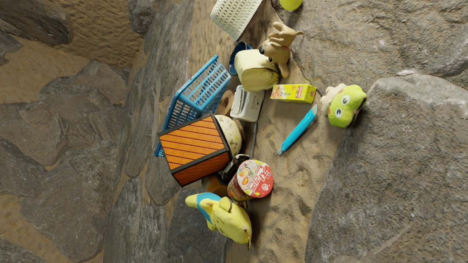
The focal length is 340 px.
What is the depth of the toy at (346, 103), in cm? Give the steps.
Endpoints: (320, 100), (366, 100)
Real span ≈ 9.5 cm
Span in pixels = 366 - 320 = 46 px
Depth = focal length * real span / span in pixels = 340 * 9.5 / 46 = 70.2 cm
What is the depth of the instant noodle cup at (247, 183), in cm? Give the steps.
Endpoints: (227, 185), (273, 184)
Real span ≈ 12.0 cm
Span in pixels = sqrt((273 - 227)^2 + (185 - 184)^2) = 46 px
Depth = focal length * real span / span in pixels = 340 * 12.0 / 46 = 88.7 cm
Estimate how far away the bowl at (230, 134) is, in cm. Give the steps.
Endpoints: (214, 114), (233, 157)
Real span ≈ 14.1 cm
Span in pixels = sqrt((233 - 214)^2 + (157 - 114)^2) = 47 px
Depth = focal length * real span / span in pixels = 340 * 14.1 / 47 = 102.0 cm
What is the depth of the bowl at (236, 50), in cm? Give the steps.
Endpoints: (246, 43), (229, 73)
Real span ≈ 11.4 cm
Span in pixels = sqrt((246 - 229)^2 + (73 - 43)^2) = 34 px
Depth = focal length * real span / span in pixels = 340 * 11.4 / 34 = 114.0 cm
